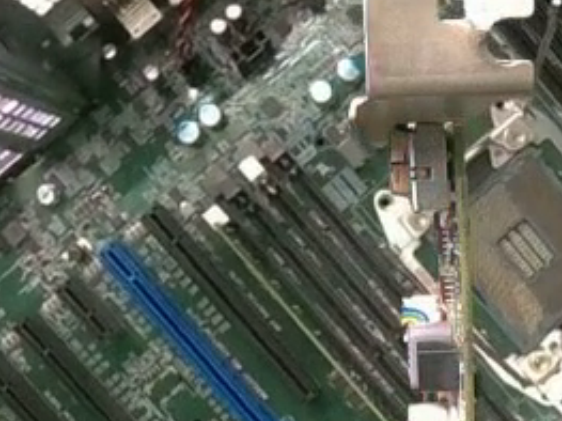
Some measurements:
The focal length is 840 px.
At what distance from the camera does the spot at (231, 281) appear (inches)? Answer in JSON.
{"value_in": 12.3}
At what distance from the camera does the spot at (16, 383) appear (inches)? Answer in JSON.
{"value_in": 12.5}
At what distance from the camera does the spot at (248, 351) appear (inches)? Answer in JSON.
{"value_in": 12.2}
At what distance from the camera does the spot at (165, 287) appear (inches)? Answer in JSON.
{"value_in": 12.4}
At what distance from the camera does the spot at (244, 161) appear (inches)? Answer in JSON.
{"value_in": 11.6}
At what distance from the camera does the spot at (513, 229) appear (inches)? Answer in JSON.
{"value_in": 12.0}
